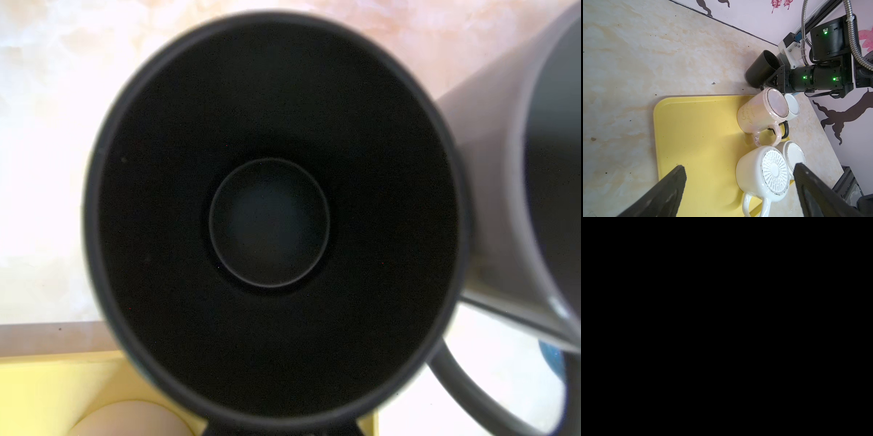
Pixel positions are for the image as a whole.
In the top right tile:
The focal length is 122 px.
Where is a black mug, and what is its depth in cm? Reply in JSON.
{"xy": [760, 71], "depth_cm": 39.0}
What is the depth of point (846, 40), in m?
0.21
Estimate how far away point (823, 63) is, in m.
0.26
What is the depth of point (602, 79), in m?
0.22
